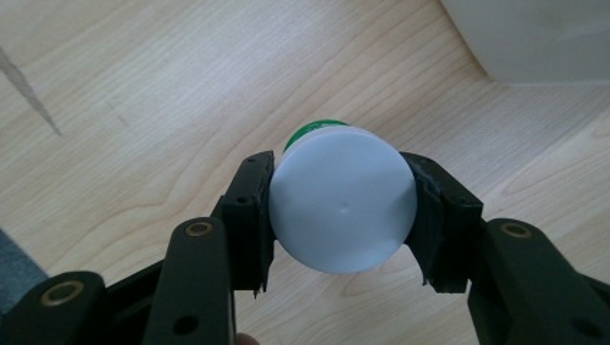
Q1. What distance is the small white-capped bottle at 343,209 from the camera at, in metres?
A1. Looks like 0.078 m.

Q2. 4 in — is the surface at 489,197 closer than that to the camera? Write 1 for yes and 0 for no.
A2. 0

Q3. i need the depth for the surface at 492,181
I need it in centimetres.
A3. Depth: 18.5 cm.

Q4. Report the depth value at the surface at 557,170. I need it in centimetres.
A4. That's 18.4 cm.

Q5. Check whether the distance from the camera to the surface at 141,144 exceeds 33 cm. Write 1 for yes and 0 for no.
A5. 0

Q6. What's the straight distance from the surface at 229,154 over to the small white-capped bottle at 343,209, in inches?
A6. Roughly 4.6 in.

